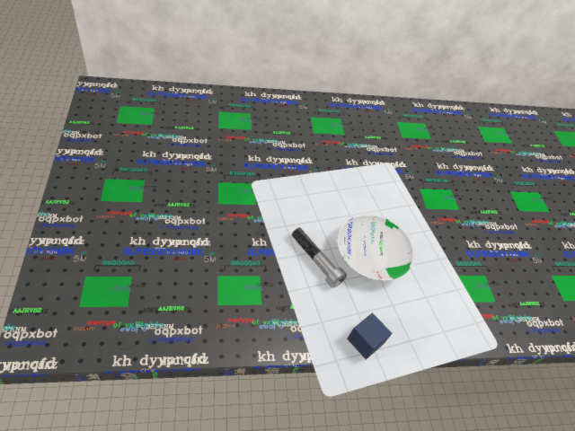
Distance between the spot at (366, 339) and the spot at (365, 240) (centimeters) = 19
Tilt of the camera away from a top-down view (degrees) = 39
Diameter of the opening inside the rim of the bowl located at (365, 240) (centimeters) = 12
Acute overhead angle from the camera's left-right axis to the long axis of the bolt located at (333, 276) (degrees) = 53
